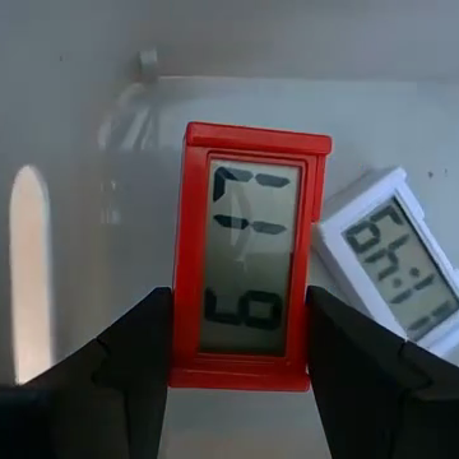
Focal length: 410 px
Prompt: The white clock at x=400, y=277 — depth?
A. 14.3 centimetres
B. 2.1 centimetres
C. 3.9 centimetres
D. 7.5 centimetres
Response: A

Prompt: Width of the small red clock at x=251, y=255 greater than 4.4 centimetres?
A. No
B. Yes
Response: A

Prompt: What's the span of the small red clock at x=251, y=255 along its longest direction?
A. 6.0 centimetres
B. 13.1 centimetres
Response: A

